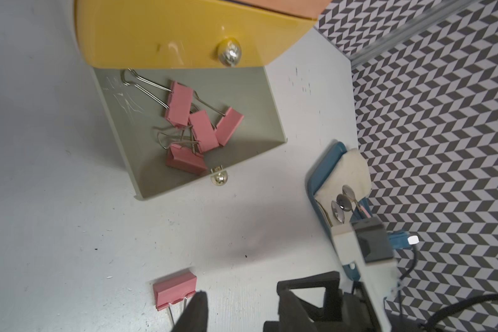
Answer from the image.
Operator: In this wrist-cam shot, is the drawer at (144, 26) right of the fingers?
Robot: no
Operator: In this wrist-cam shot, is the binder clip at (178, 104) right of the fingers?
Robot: no
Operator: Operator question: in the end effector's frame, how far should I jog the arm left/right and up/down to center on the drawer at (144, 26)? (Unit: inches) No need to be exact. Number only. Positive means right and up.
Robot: (-2, 4)
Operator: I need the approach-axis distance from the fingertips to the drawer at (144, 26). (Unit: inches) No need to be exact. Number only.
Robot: 4
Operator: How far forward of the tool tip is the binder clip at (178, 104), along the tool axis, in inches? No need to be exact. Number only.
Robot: 9
